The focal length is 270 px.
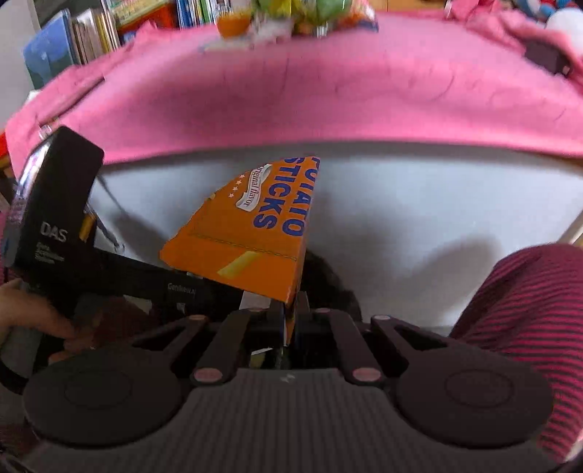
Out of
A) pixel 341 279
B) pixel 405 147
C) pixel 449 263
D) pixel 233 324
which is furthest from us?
pixel 341 279

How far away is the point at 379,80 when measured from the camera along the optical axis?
17.4cm

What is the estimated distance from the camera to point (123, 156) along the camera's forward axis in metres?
0.274

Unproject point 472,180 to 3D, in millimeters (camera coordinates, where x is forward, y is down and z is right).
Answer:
(265, -63, 216)

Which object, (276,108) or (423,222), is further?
(423,222)

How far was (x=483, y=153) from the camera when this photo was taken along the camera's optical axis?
0.238 m

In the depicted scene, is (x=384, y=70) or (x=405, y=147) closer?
(x=384, y=70)

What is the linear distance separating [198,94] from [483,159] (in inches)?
12.00

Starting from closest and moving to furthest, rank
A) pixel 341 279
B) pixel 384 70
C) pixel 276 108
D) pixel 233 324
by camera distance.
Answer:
pixel 233 324 < pixel 384 70 < pixel 276 108 < pixel 341 279

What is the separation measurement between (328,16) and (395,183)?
209mm

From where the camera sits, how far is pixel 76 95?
1.063 feet

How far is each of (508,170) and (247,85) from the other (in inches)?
12.05

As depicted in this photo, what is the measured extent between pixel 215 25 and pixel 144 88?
0.550 m

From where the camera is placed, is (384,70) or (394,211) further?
(394,211)

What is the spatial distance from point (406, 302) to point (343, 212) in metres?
0.264

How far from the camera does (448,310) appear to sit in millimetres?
486

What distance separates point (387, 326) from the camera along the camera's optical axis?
0.079 m

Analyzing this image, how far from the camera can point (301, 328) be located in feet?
0.292

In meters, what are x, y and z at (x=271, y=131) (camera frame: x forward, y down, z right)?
(0.222, -0.088, -0.015)

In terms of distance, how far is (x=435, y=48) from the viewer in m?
0.209

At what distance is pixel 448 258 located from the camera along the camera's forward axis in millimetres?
370

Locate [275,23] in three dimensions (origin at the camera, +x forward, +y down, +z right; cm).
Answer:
(23.3, -23.0, -1.5)

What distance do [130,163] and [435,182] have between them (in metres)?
0.410
